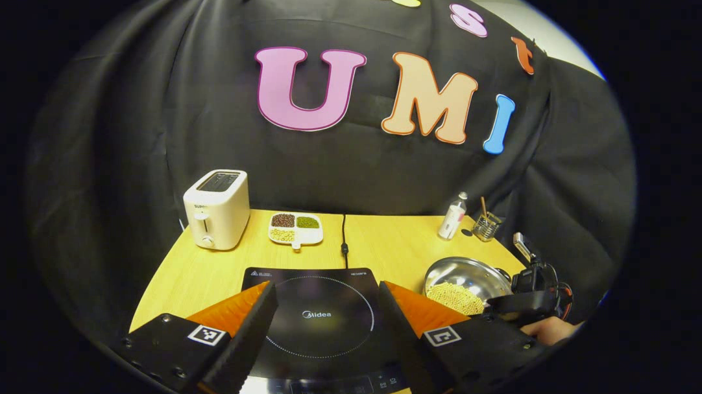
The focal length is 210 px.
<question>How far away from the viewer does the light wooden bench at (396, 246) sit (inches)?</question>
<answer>From where the picture was taken, the light wooden bench at (396, 246) is about 23.7 in away.</answer>
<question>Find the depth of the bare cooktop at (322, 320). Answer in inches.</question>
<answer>The depth of the bare cooktop at (322, 320) is 11.2 in.</answer>
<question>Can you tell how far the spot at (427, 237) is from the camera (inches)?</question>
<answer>Looking through the camera, the spot at (427, 237) is about 26.5 in away.</answer>
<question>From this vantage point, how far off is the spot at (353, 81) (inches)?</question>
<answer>Measured from the camera, the spot at (353, 81) is 19.2 in away.</answer>
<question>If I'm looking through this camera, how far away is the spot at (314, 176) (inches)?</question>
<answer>From where the picture was taken, the spot at (314, 176) is about 25.1 in away.</answer>
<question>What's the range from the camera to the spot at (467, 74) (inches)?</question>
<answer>The scene depth at the spot at (467, 74) is 19.7 in.</answer>
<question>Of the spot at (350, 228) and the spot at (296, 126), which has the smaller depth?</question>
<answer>Looking at the spot at (350, 228) and the spot at (296, 126), what sits nearer the lens is the spot at (296, 126).</answer>
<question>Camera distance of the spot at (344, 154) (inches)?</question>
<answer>The image puts the spot at (344, 154) at a depth of 24.1 in.</answer>
